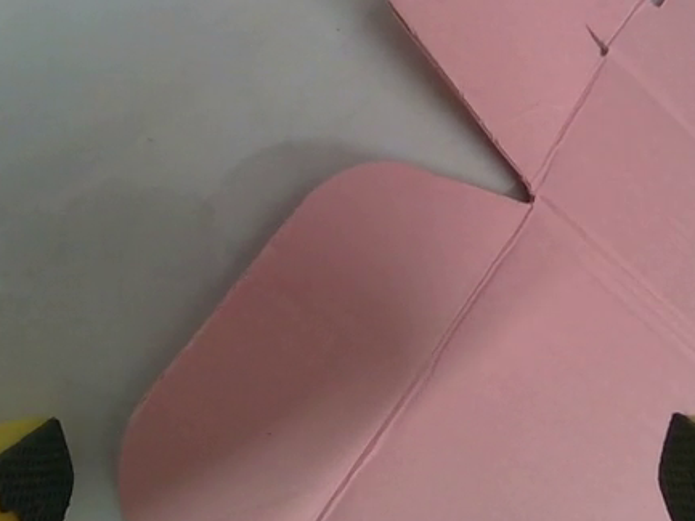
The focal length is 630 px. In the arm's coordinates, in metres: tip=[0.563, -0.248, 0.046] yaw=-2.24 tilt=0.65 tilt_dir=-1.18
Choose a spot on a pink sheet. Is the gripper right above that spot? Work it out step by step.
Pink sheet: at (421, 407)
Where the gripper would land: (326, 420)
Error right in the picture ≈ 0.019 m
Error up in the picture ≈ 0.001 m
Picture right, in the arm's axes = (cos(yaw), sin(yaw)) = (cos(-2.24), sin(-2.24)) = (-0.620, -0.784)
Picture up, in the arm's axes = (-sin(yaw), cos(yaw)) = (0.784, -0.620)
Move = error right · picture right + error up · picture up = 0.019 · (-0.620, -0.784) + 0.001 · (0.784, -0.620) = (-0.011, -0.016) m
New position = tip + move = (0.563, -0.248) + (-0.011, -0.016) = (0.552, -0.264) m
Distance to move = √((-0.011)² + (-0.016)²) = 0.019 m
Lined up (within 0.02 m)? 0.019 < 0.02, so yes
